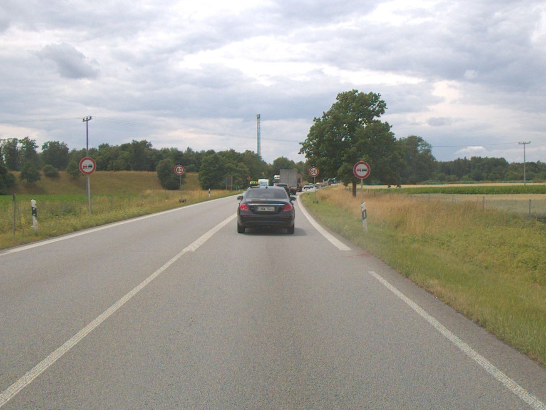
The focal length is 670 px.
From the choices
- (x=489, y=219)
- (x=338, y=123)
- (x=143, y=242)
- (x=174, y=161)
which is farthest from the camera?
(x=338, y=123)

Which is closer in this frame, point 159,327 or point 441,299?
point 159,327

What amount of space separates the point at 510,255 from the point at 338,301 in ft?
31.1

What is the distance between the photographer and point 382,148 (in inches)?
2944

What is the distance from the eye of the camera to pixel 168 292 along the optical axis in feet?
31.5

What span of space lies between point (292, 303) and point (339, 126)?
7043 centimetres

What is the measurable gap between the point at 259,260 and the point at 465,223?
47.3ft

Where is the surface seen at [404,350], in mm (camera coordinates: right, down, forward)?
(1239, 1307, 6371)

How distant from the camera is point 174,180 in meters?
53.1

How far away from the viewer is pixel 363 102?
7434cm

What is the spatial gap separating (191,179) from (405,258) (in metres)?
41.9

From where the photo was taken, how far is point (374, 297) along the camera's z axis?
926 centimetres

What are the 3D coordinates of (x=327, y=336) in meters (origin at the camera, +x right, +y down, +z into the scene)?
(0.55, 1.26, 6.78)

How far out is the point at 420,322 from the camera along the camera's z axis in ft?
24.7

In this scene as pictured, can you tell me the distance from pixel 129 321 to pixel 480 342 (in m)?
3.72

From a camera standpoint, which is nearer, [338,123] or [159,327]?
[159,327]

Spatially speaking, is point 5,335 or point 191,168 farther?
point 191,168

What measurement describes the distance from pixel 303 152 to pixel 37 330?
229 feet

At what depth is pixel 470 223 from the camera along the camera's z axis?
84.7 feet

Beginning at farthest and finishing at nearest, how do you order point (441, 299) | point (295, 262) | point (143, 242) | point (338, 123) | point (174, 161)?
point (338, 123) → point (174, 161) → point (143, 242) → point (295, 262) → point (441, 299)

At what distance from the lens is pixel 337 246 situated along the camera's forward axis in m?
16.6

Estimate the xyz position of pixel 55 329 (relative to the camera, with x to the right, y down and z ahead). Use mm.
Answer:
(-2271, 1232, 7060)

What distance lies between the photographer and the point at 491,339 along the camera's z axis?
6.69m
